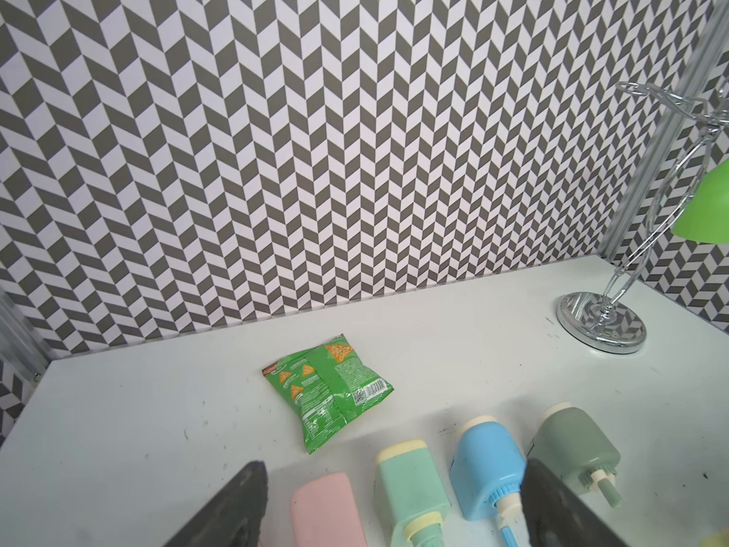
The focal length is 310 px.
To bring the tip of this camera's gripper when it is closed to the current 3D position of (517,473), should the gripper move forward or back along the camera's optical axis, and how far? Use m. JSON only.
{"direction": "forward", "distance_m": 0.173}

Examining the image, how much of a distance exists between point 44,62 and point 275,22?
0.786 ft

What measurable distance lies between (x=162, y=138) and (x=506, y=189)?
0.576m

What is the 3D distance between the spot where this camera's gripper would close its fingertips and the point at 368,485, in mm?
297

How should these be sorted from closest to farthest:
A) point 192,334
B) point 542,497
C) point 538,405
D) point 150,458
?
point 542,497 < point 150,458 < point 538,405 < point 192,334

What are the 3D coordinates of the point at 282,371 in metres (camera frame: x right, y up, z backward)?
(-0.111, -0.129, -0.420)

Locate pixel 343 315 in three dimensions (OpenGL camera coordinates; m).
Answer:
(-0.035, -0.075, -0.566)

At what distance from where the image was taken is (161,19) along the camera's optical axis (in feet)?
1.163

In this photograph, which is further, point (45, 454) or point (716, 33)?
point (716, 33)

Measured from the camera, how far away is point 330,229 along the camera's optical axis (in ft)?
1.752

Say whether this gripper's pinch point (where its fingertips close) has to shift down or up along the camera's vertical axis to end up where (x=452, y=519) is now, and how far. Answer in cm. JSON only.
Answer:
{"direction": "down", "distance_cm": 18.8}

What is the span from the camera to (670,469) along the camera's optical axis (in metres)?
0.348

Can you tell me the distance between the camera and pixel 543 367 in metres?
0.476

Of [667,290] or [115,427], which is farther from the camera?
[667,290]

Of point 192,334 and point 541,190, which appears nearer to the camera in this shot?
point 192,334

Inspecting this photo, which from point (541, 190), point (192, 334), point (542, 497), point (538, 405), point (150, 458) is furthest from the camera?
point (541, 190)

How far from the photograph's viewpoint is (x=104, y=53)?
0.355 metres

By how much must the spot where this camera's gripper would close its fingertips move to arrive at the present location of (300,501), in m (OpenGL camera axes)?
(-0.059, -0.125, -0.159)

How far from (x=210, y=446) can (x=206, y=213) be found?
29.7 centimetres

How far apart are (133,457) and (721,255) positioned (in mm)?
1038

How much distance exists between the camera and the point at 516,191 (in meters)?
0.620

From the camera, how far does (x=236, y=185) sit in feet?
1.494

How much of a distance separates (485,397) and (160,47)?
57.1 cm

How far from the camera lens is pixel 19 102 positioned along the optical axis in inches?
13.98

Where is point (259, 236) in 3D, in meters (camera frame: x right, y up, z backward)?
(-0.165, 0.053, -0.501)

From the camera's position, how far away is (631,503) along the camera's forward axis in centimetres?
31.8

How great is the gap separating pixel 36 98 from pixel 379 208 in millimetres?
429
